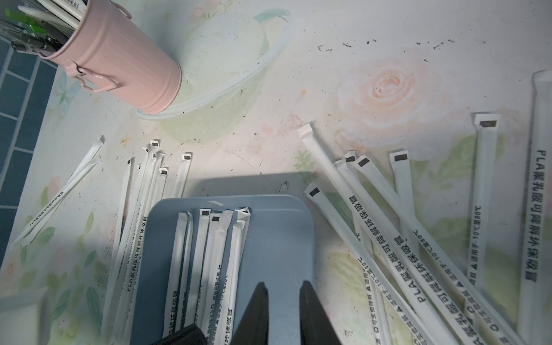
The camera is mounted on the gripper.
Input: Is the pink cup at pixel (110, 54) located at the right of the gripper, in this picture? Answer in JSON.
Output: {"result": false}
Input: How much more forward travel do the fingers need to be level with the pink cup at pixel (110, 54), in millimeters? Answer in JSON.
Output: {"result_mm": 194}
